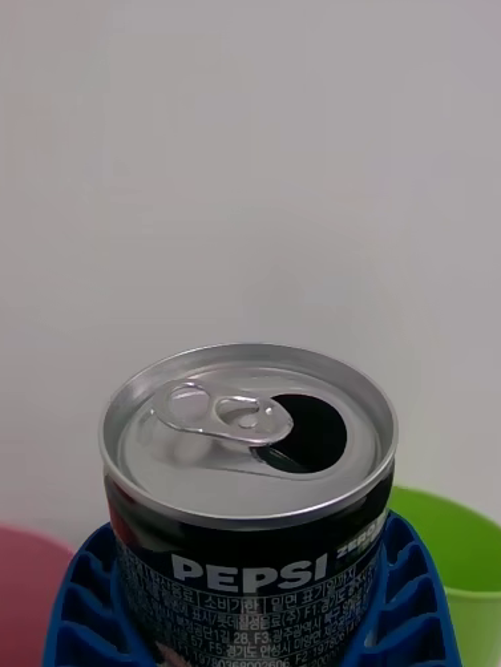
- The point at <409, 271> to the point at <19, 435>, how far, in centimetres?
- About 34 centimetres
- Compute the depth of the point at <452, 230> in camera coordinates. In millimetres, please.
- About 478 millimetres
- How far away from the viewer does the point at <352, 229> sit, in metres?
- About 0.43 metres
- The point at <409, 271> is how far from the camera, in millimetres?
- About 465 millimetres
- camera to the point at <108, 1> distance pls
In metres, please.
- About 0.31 metres
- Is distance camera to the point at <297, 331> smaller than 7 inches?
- No
